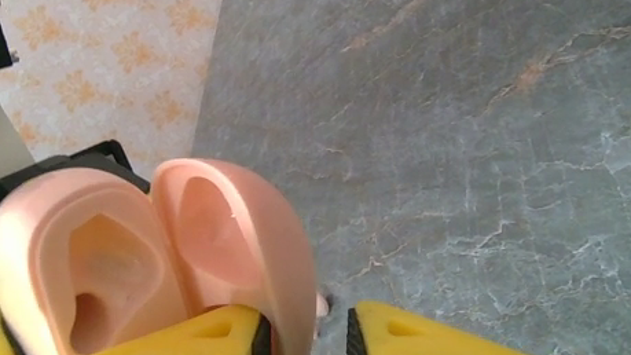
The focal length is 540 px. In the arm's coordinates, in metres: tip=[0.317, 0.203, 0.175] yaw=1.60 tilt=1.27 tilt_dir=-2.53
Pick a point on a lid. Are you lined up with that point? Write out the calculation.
Lid: at (231, 224)
Going straight down, the gripper lands at: (310, 325)
Error right in the image ≈ 0.007 m (measured parallel to the ground, though from here the point appears left of the landing spot)
Error up in the image ≈ 0.014 m
Image right, in the arm's axes = (cos(yaw), sin(yaw)) = (cos(1.60), sin(1.60)) = (-0.029, 1.000)
Image up, in the arm's axes = (-sin(yaw), cos(yaw)) = (-1.000, -0.029)
Move = error right · image right + error up · image up = 0.007 · (-0.029, 1.000) + 0.014 · (-1.000, -0.029) = (-0.014, 0.007) m
New position = tip + move = (0.317, 0.203) + (-0.014, 0.007) = (0.303, 0.210) m
Distance to move = √((-0.014)² + 0.007²) = 0.016 m
Lined up (within 0.02 m)? 0.016 < 0.02, so yes
